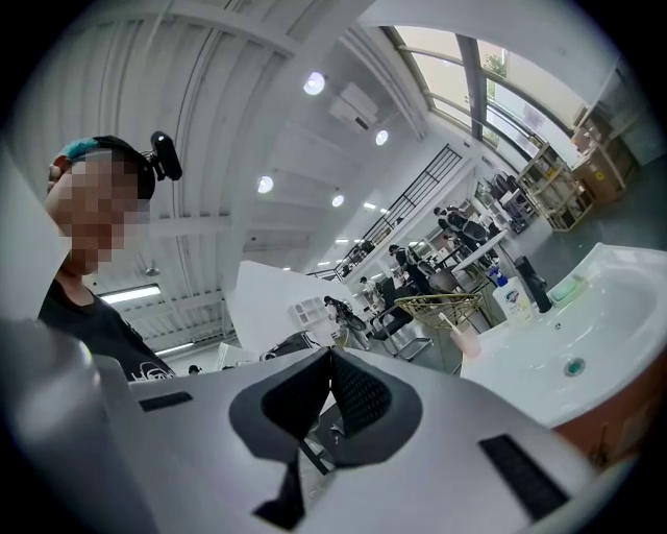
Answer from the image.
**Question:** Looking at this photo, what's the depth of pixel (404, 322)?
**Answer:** ~5.5 ft.

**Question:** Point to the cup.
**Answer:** (460, 337)

